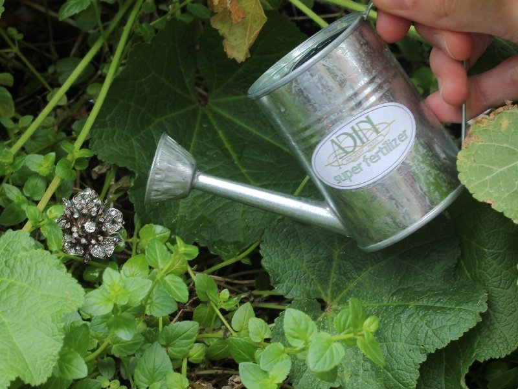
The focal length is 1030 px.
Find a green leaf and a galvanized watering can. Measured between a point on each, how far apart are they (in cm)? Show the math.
Green leaf: pixel (200, 129), depth ≈ 52.2 cm
Galvanized watering can: pixel (340, 142), depth ≈ 40.4 cm
Offset in the image plane ≈ 6.3 cm
Depth offset = 52.2 − 40.4 = 11.8 cm
Straight-line distance = √(offset in the image plane² + depth offset²) = √(6.3² + 11.8²) = 13.4 cm
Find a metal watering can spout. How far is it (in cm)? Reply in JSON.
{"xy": [187, 178], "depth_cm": 44.0}
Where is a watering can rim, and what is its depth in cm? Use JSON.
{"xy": [299, 54], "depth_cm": 41.7}
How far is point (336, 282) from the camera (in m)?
0.47
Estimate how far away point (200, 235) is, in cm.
49.4
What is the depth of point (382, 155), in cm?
40.6
